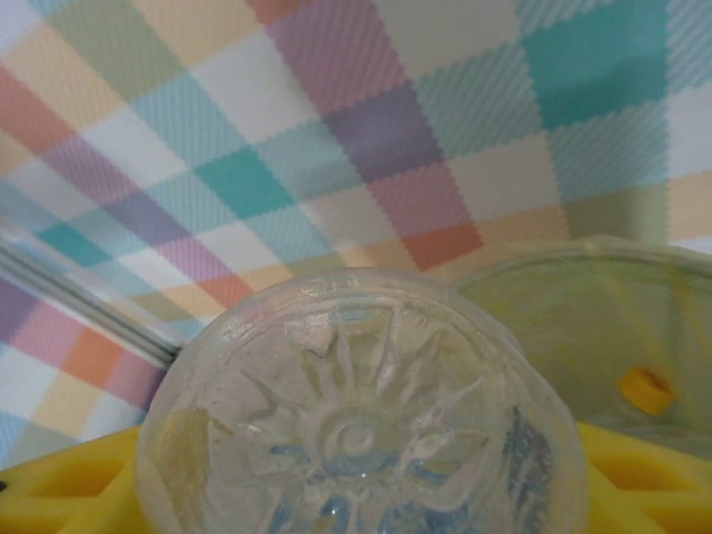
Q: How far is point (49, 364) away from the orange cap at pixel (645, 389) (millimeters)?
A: 831 mm
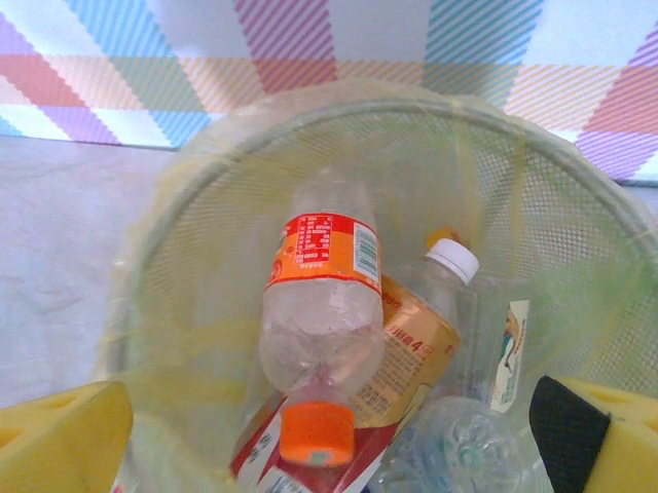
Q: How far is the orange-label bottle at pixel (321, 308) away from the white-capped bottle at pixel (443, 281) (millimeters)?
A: 97 mm
